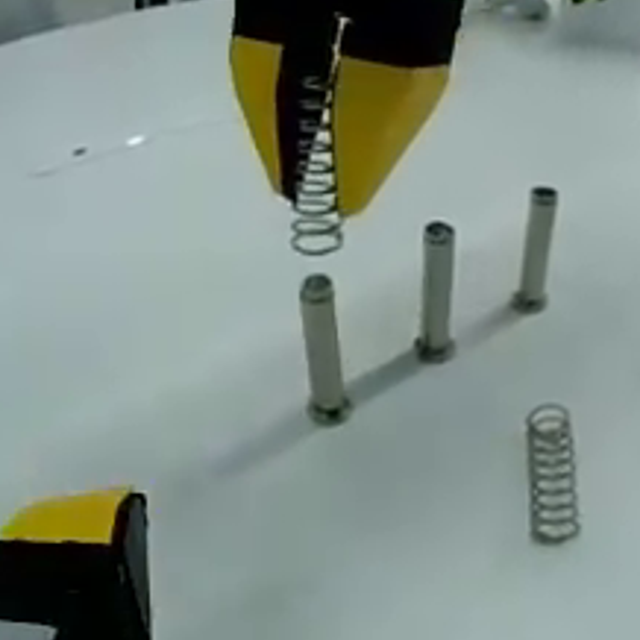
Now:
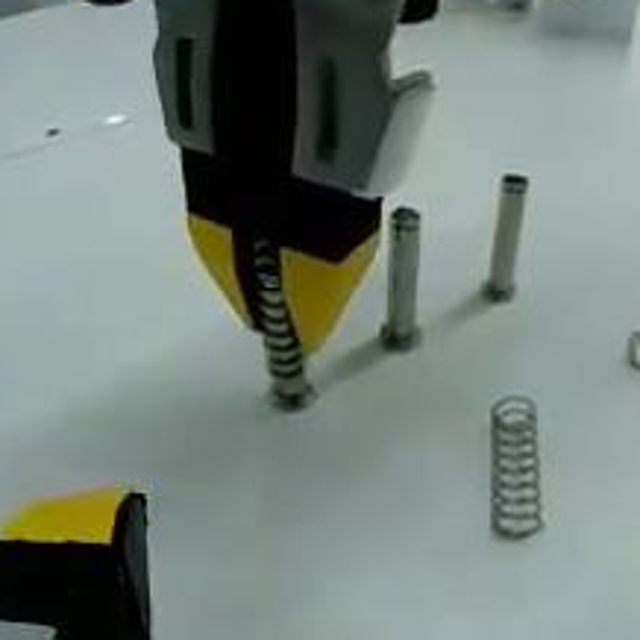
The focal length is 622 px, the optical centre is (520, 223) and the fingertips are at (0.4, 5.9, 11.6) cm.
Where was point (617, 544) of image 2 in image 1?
out of view
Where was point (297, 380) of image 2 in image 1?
[335, 393]
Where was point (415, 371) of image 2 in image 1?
[448, 382]
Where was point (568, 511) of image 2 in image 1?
[601, 517]
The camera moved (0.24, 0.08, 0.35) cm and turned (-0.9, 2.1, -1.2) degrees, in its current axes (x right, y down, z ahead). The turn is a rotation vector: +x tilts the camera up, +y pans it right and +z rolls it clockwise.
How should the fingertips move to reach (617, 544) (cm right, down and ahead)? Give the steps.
In image 1: out of view, so can't triangulate
Estimated depth ≈ 17.7 cm
Right of the camera ≈ 3.1 cm
Down from the camera ≈ 10.2 cm
Offset = (right, down, depth) − fingertips = (3.1, 10.2, 17.7) − (0.4, 5.9, 11.6) = (2.7, 4.3, 6.1) cm
Between the fingers? no
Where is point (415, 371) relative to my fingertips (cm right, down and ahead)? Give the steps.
In image 1: (448, 382)
Lens distortion: small
With the camera's turn undone = (448, 382) rotated by (0.9, -2.1, 1.2) degrees = (422, 371)
Disparity in x = 422 − 415 = 7 px, too small to triangulate
Estimated depth ≈ 23.5 cm
Right of the camera ≈ -4.1 cm
Down from the camera ≈ 5.8 cm
Offset = (right, down, depth) − fingertips = (-4.1, 5.8, 23.5) − (0.4, 5.9, 11.6) = (-4.5, -0.1, 11.9) cm
Between the fingers? no
